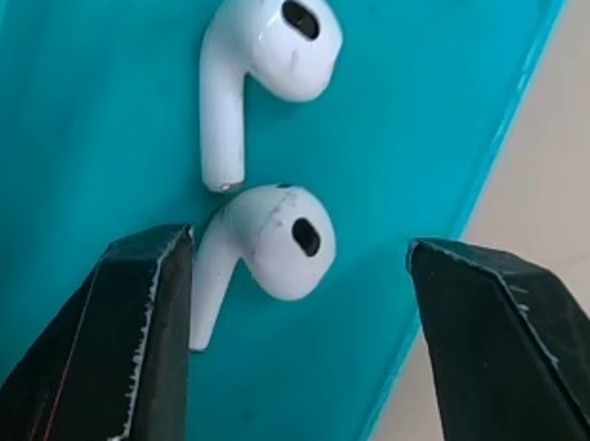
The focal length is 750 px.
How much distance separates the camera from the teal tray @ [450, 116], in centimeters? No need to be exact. Around 11 cm
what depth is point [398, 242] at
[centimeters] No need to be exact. Around 11 cm
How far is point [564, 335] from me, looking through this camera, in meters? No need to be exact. Around 0.07 m
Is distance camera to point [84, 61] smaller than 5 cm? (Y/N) N
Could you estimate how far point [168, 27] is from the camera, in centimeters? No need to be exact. Around 10 cm
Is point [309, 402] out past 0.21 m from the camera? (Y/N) N
